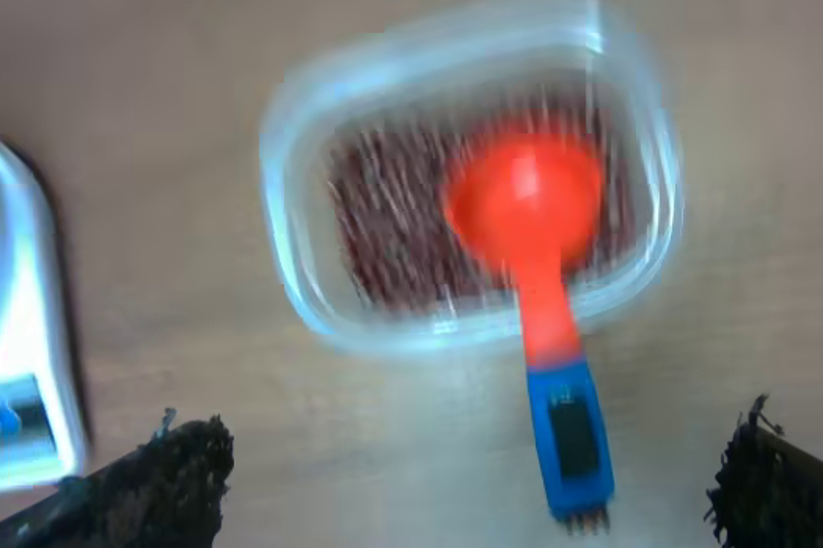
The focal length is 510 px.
Calculate the end-effector-frame translation, excluding approach, that aligns the gripper with the spoon at (523, 195).
The offset is 17 millimetres to the right and 7 millimetres up.
what correction lines the end effector up with the tub at (297, 156)? horizontal and vertical
That's 79 millimetres to the left and 23 millimetres up.
What's the remaining forward stroke to the spoon at (523, 195)?
About 139 millimetres, forward only.
